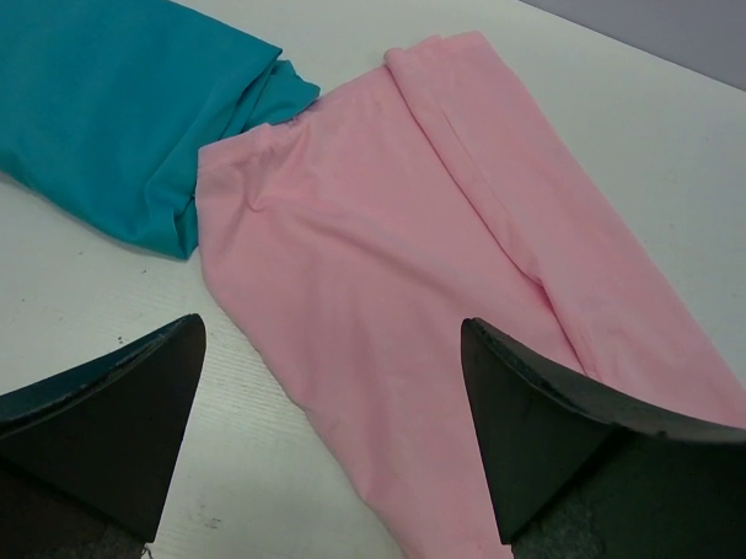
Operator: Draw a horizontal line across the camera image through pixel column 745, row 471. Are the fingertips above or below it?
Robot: above
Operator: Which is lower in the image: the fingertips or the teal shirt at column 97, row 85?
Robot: the fingertips
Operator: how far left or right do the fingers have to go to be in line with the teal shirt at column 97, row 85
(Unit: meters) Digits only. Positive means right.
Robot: -0.189
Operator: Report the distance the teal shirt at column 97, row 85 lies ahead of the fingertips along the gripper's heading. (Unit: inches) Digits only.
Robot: 9.9
